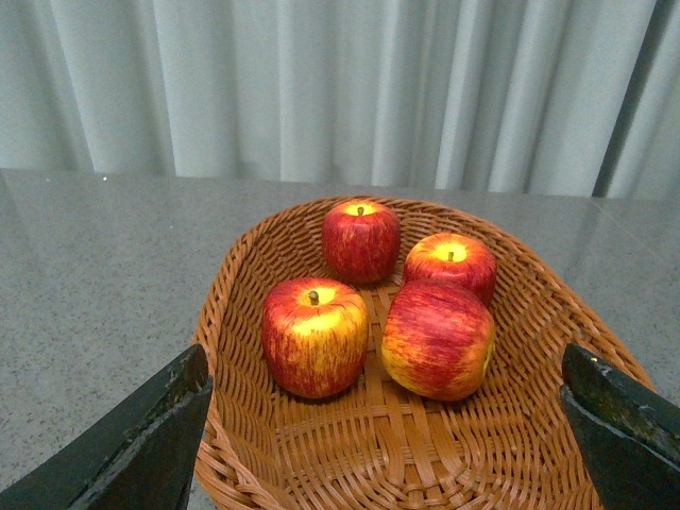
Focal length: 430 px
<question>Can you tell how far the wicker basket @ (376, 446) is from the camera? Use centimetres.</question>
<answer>23.9 cm</answer>
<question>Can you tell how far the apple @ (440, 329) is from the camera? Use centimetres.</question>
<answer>23.7 cm</answer>
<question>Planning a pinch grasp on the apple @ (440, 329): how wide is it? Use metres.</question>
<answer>0.064 m</answer>
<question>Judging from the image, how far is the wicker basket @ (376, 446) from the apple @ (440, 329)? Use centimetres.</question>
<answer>7.6 cm</answer>
